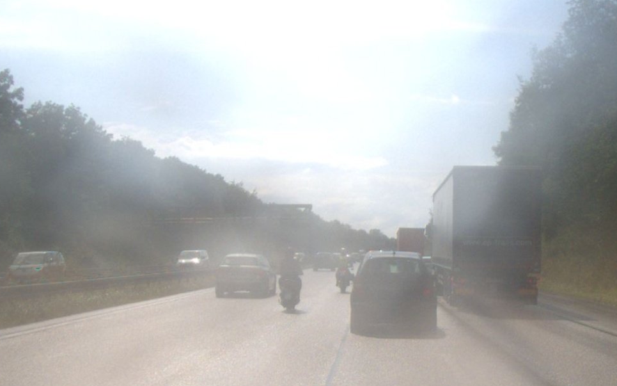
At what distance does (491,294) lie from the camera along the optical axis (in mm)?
29115

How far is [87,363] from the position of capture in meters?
14.5

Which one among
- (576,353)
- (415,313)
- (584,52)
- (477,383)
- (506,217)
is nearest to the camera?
(477,383)

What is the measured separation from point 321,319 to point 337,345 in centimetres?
738

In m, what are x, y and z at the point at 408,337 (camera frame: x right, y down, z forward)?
(1.91, 2.63, 19.60)

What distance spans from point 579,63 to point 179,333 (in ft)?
157

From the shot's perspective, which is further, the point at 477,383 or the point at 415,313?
the point at 415,313

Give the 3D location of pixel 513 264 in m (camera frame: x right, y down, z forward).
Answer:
(5.80, 1.91, 28.90)

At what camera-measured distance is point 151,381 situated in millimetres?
12424

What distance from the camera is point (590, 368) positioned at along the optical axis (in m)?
13.9

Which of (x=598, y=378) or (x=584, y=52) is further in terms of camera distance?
(x=584, y=52)

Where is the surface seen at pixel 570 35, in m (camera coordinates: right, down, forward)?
(16.25, -9.30, 63.46)

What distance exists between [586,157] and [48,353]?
40.2 meters

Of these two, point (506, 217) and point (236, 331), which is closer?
point (236, 331)

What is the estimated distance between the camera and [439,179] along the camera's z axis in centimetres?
2930

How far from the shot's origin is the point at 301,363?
47.8 ft

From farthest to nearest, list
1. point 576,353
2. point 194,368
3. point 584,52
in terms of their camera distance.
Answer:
point 584,52
point 576,353
point 194,368

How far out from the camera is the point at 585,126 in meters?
52.6

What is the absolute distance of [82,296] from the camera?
27.6m

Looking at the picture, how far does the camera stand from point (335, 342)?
18067mm

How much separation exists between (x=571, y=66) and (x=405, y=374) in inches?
2058

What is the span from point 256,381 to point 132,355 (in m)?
4.13

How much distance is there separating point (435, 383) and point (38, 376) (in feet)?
16.5
